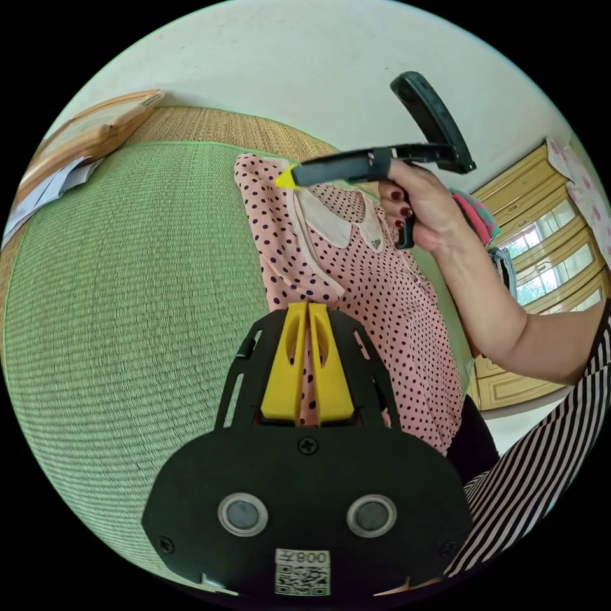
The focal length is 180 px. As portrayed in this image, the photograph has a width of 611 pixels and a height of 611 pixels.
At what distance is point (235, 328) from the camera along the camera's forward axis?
15.1cm

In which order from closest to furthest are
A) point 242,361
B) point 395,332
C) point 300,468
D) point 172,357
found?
1. point 300,468
2. point 242,361
3. point 172,357
4. point 395,332

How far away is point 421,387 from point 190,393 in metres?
0.301

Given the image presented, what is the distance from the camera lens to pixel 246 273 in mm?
173

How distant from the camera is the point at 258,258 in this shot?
185 millimetres

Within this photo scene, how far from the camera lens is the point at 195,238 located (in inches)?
6.01

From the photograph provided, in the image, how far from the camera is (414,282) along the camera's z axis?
35.7cm

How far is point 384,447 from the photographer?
0.145 feet

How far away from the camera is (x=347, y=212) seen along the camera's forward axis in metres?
0.313

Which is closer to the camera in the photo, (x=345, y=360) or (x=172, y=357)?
(x=345, y=360)

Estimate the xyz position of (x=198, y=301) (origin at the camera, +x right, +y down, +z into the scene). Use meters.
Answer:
(-0.097, -0.008, 0.139)

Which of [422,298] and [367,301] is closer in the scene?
[367,301]

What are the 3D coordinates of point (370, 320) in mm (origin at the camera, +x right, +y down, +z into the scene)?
(82, 14, 234)

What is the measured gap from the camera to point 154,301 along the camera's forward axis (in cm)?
11.7

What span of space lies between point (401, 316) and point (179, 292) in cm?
30.1

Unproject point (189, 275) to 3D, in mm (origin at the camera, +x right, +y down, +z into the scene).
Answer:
(-110, -32, 141)

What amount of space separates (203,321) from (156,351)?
0.156ft

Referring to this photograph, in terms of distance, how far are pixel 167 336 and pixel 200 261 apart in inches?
3.00

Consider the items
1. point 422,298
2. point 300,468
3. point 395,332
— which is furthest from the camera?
point 422,298

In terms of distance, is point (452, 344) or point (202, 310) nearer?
point (202, 310)

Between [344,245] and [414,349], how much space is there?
8.14 inches

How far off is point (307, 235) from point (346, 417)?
0.215 metres

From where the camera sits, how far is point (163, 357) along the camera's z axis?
109mm
